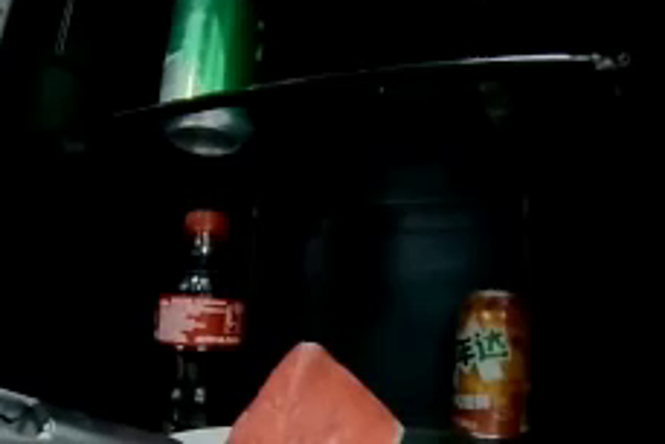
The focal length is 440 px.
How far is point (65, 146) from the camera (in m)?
0.244
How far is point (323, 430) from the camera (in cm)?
15.2
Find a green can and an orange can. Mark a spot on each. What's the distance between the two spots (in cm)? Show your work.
Green can: at (213, 21), depth ≈ 24.6 cm
Orange can: at (492, 335), depth ≈ 29.8 cm
Difference across the image ≈ 27.9 cm
Depth difference = 29.8 − 24.6 = 5.2 cm
Distance = √(difference across the image² + depth difference²) = √(27.9² + 5.2²) = 28.4 cm
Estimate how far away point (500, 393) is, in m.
0.290
